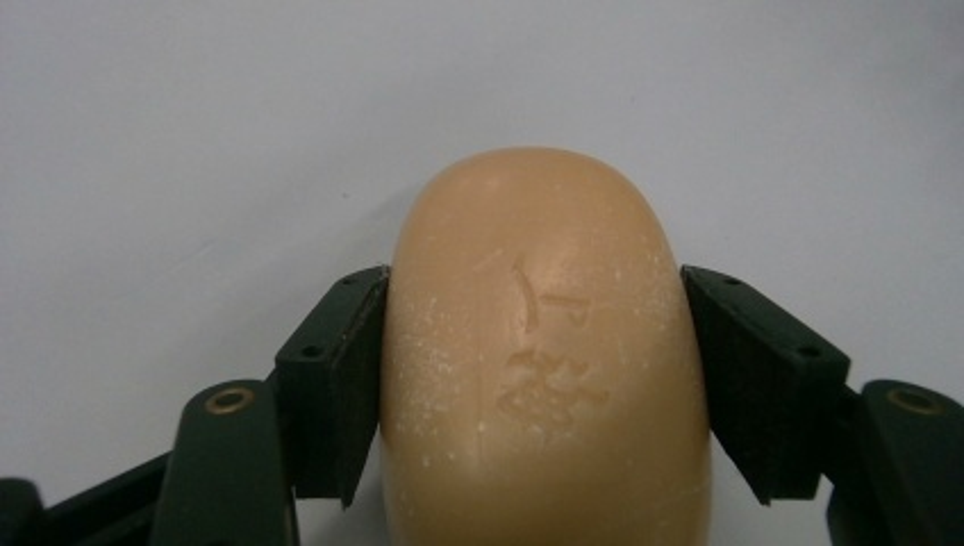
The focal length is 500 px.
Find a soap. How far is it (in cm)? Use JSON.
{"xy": [546, 431], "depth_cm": 6.9}
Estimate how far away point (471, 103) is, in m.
0.146
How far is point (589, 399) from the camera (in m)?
0.071
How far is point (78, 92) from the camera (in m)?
0.146
